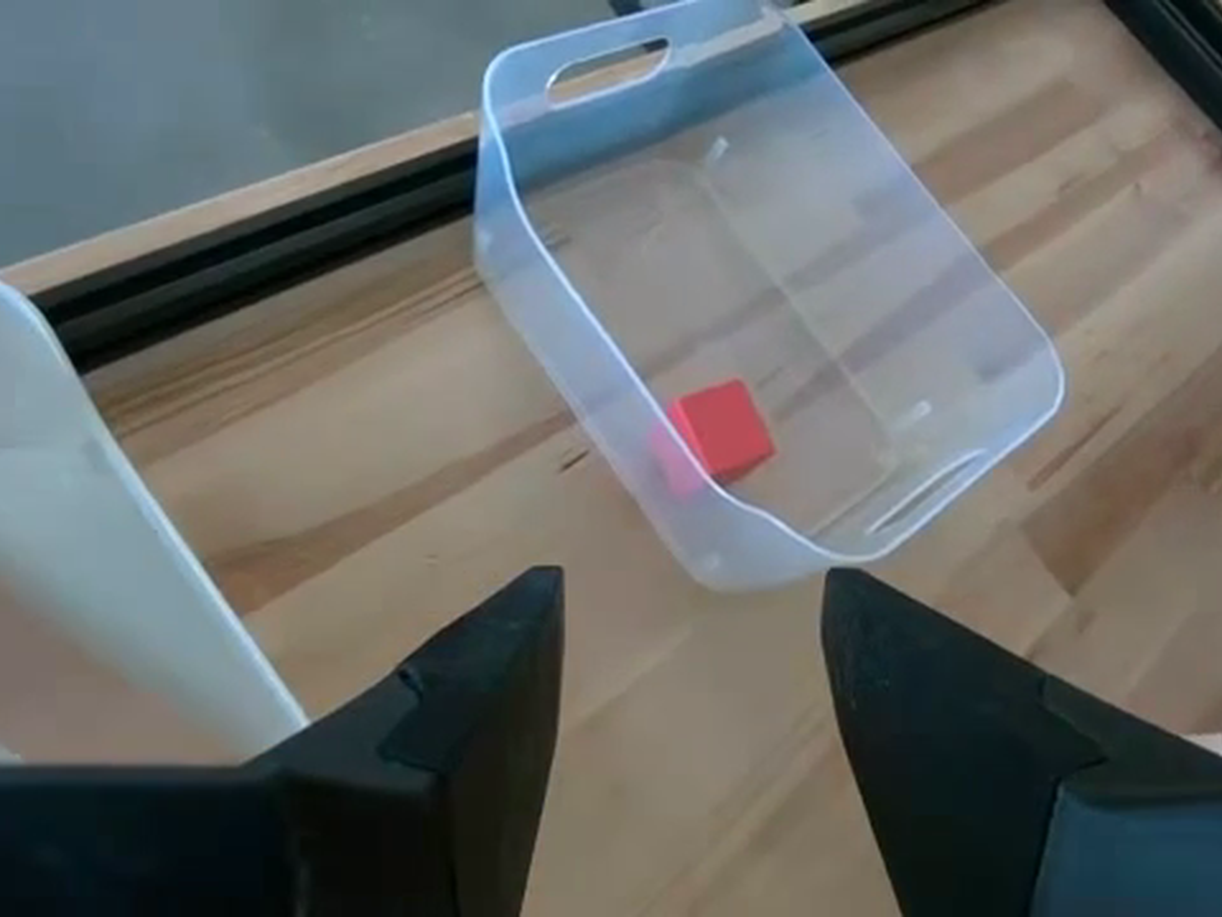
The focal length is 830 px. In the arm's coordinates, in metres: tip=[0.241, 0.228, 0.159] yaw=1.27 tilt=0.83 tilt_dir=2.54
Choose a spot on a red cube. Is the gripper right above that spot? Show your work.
Red cube: at (719, 424)
Spot straight below the gripper: (496, 748)
Error right in the image ≈ 0.067 m
Error up in the image ≈ 0.110 m
Image right, in the arm's axes = (cos(yaw), sin(yaw)) = (cos(1.27), sin(1.27)) = (0.296, 0.955)
Image up, in the arm's axes = (-sin(yaw), cos(yaw)) = (-0.955, 0.296)
Move = error right * image right + error up * image up = 0.067 * (0.296, 0.955) + 0.110 * (-0.955, 0.296) = (-0.085, 0.097) m
Target = tip + move = (0.241, 0.228) + (-0.085, 0.097) = (0.156, 0.325) m
Distance to move = sqrt((-0.085)^2 + 0.097^2) = 0.129 m
Lined up (within 0.02 m)? 0.129 >= 0.02, so no
